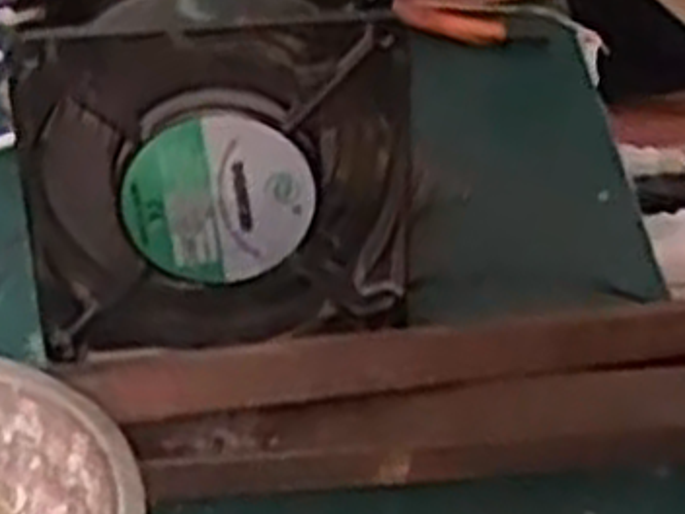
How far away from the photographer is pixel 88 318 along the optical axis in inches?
19.36

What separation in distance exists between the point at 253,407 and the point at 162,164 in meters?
0.080

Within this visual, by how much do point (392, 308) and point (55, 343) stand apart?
11.1 centimetres

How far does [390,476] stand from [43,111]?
0.150 m

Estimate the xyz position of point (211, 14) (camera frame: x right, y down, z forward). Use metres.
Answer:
(-0.041, -0.075, 0.462)

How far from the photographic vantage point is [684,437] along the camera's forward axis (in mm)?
451

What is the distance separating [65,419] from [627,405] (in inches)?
6.57

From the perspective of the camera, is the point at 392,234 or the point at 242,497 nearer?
the point at 242,497

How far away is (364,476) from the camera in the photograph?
17.48 inches

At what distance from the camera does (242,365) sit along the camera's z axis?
17.87 inches

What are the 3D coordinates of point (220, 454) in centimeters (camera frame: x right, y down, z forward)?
(-3.5, 5.7, 44.1)

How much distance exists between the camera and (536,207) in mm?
591

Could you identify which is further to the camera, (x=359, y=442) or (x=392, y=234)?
(x=392, y=234)

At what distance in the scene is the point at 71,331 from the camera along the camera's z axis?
490mm

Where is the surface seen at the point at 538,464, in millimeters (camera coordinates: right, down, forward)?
(58, 61, 449)

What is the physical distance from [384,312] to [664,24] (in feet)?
2.551

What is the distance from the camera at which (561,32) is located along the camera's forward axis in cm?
71.9

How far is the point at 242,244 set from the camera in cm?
47.8

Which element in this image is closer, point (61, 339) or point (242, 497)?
point (242, 497)

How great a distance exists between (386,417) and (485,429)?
3.0cm

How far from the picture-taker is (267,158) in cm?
46.1
